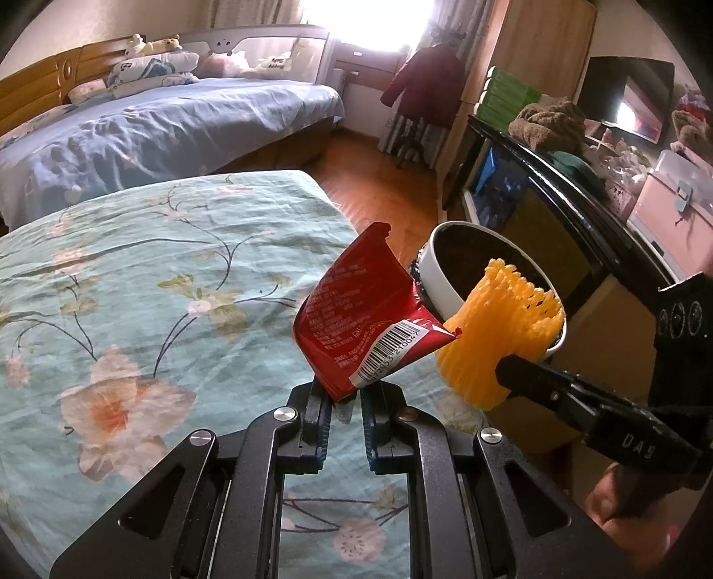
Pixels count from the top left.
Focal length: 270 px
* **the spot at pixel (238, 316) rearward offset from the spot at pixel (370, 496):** 0.069 metres
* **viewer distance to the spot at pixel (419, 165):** 2.191 metres
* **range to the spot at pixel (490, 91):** 1.027 metres
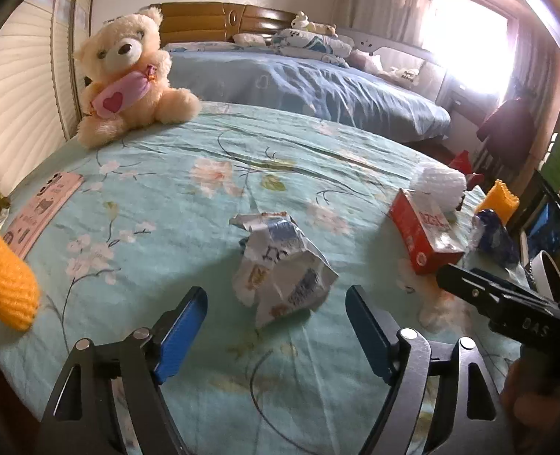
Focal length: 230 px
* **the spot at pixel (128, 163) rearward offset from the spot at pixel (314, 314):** 0.080 metres
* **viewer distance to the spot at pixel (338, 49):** 1.362 metres
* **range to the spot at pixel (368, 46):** 1.572 metres
